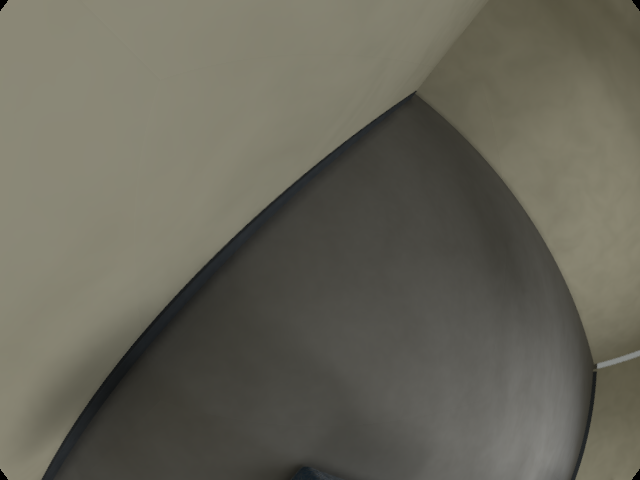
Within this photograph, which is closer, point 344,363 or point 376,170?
point 344,363

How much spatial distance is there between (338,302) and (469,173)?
1589 millimetres

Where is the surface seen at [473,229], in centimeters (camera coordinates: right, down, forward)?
(95.9, -6.6, 126.8)

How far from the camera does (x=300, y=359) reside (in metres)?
0.644

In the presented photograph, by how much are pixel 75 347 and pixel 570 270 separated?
4.043 metres

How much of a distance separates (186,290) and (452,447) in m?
1.223

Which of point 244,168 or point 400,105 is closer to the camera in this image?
point 244,168

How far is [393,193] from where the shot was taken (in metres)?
1.091

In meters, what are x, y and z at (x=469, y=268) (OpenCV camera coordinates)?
(0.807, 0.154, 1.100)

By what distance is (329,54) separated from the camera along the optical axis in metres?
0.306

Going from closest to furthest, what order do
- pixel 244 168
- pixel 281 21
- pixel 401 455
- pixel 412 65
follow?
pixel 281 21, pixel 244 168, pixel 401 455, pixel 412 65

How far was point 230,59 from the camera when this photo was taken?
175 millimetres

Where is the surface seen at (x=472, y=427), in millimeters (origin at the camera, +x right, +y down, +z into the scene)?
(731, 899, 713)

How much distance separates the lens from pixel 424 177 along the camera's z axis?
4.157 ft

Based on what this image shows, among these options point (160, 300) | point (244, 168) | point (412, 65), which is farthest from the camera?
point (412, 65)

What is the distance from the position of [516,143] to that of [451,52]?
106.2 cm

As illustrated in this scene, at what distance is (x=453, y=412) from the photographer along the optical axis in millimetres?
722

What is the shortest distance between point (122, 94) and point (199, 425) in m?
0.735

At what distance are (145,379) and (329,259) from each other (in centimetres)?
71.1

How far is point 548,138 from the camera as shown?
134.2 cm

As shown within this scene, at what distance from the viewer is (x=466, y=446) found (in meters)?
0.660

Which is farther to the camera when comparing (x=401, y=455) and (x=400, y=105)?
(x=400, y=105)

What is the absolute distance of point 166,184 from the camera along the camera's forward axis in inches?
9.32
